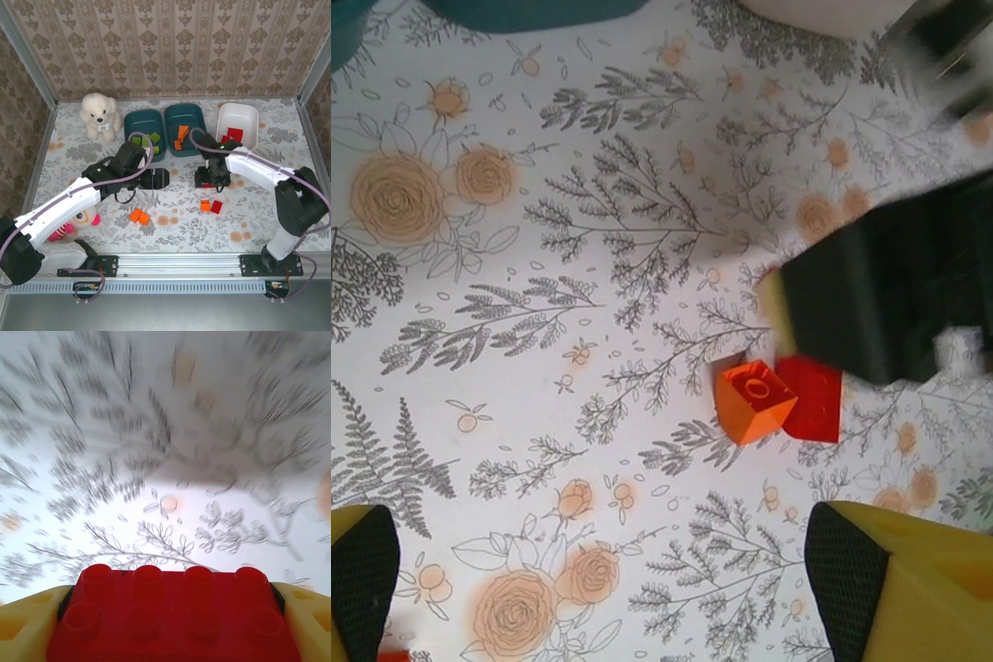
Is the orange brick @ 756,400 still farther away than 9.3 cm along the line the tool tip is pointing? True or false?

true

Is the red brick @ 813,400 still farther away than 40 cm along the line the tool tip is pointing? True or false?

false

The gripper must shift which way to line up with the red brick @ 813,400, left or right?

right

How far across, left or right, is the orange brick @ 756,400 from the jaws, in cm?

right: 8.6 cm

